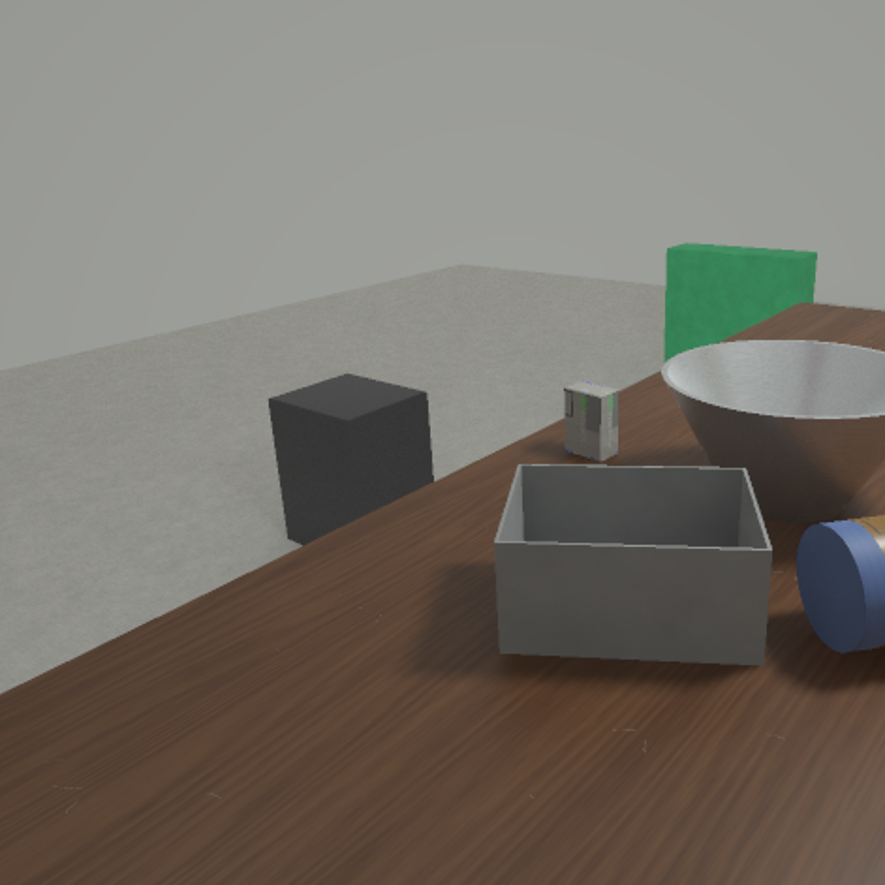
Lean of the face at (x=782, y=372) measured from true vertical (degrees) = 28
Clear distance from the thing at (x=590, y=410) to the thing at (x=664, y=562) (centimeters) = 15
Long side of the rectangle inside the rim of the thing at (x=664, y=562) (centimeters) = 13
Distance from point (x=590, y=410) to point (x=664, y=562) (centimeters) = 26
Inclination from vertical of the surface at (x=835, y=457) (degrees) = 29
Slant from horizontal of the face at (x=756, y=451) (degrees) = 61
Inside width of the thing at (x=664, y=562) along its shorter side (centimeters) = 9
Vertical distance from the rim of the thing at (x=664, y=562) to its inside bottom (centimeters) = 6
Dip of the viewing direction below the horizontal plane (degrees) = 21
